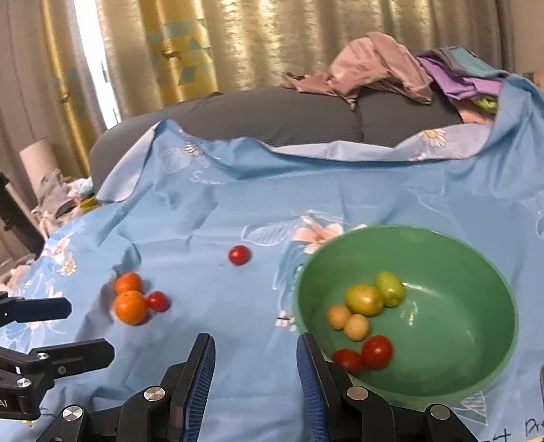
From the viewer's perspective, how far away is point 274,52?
90.7 cm

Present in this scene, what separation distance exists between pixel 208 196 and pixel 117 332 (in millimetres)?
314

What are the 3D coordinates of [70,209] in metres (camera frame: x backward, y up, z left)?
(-0.679, 0.059, 0.585)

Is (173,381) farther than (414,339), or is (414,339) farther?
(414,339)

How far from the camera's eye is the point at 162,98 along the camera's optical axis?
1.00 metres

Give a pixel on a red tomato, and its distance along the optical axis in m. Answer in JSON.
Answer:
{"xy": [158, 302], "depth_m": 0.308}

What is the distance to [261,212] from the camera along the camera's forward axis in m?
0.48

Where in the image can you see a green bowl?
(505,302)

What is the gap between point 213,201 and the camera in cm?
52.5

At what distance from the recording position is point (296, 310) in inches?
7.68

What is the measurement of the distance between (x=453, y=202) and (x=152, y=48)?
1.08m

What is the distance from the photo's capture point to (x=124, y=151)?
2.138 ft

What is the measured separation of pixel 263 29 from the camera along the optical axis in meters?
0.86

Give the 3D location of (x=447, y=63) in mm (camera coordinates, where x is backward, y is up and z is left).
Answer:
(-470, 370, -389)

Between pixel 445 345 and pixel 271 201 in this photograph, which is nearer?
pixel 445 345

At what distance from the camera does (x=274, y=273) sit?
0.34m

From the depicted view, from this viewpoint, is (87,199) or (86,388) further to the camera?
(87,199)

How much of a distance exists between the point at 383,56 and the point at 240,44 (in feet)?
1.81

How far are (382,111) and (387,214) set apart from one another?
0.32 meters
